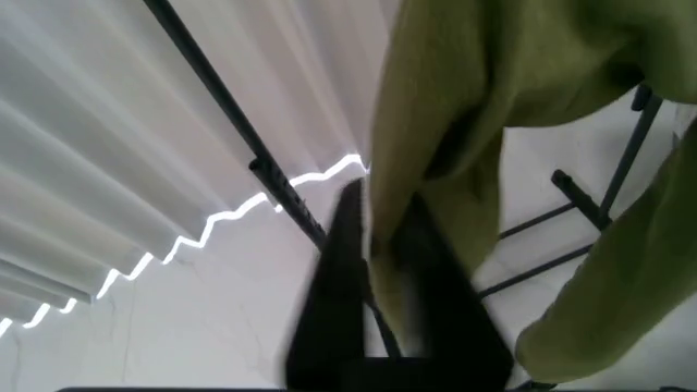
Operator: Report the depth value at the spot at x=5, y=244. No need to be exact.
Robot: 124 centimetres.
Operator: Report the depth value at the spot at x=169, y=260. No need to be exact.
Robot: 151 centimetres.
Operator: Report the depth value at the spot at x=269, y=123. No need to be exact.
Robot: 127 centimetres.
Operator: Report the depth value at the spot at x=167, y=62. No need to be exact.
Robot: 100 centimetres.
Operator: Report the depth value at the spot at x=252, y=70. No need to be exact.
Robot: 110 centimetres.
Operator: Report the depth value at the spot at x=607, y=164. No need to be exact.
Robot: 114 centimetres.
